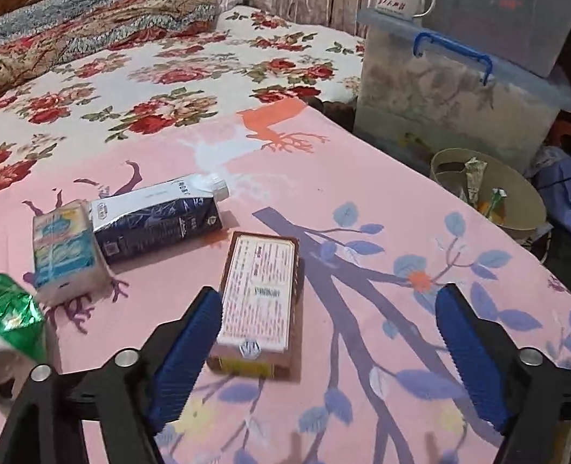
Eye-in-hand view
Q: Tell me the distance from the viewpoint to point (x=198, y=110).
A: around 68 centimeters
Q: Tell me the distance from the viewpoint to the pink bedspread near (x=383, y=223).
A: around 36 centimeters
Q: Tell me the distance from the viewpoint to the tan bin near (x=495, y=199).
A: around 49 centimeters
